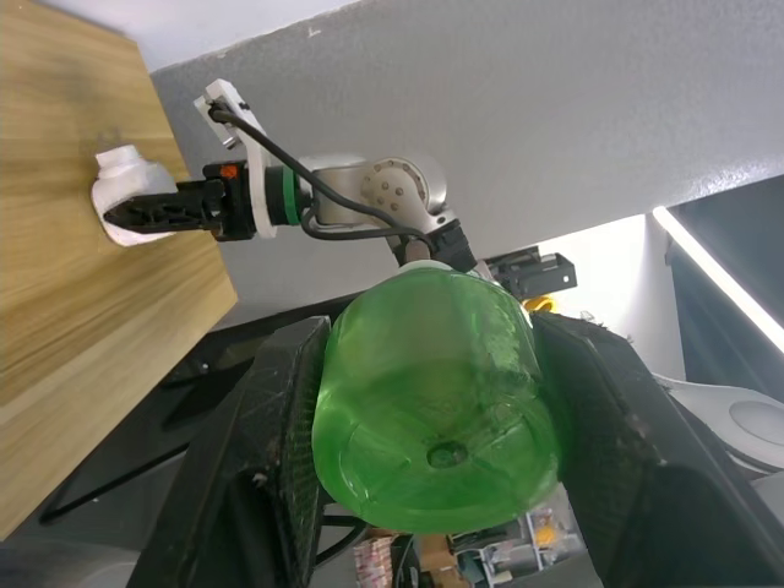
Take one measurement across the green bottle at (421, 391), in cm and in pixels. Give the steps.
Actual size ≈ 4.9 cm
Edges: (393, 277), (456, 531)
Size in pixels = √((456 - 393)² + (531 - 277)²) = 262 px
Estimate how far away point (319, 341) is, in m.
0.091
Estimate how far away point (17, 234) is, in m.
0.285
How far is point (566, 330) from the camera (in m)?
0.083
